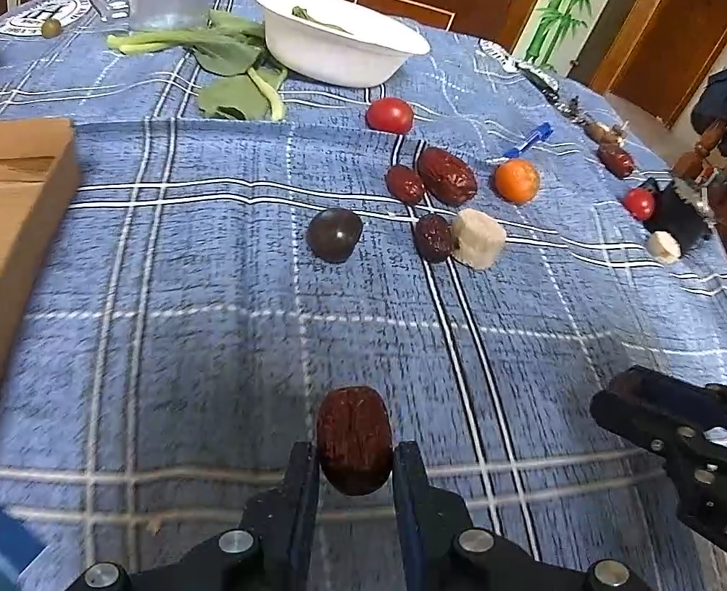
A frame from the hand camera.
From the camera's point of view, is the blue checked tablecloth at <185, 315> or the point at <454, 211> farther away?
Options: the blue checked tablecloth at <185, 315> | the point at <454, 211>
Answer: the point at <454, 211>
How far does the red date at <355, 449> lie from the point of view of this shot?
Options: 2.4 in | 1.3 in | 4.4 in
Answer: 4.4 in
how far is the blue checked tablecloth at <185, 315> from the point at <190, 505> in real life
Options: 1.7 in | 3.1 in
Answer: 3.1 in
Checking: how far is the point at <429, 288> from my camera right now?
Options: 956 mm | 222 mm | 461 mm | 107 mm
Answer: 222 mm
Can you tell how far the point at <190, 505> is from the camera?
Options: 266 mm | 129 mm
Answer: 129 mm
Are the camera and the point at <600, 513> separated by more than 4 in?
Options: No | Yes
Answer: Yes
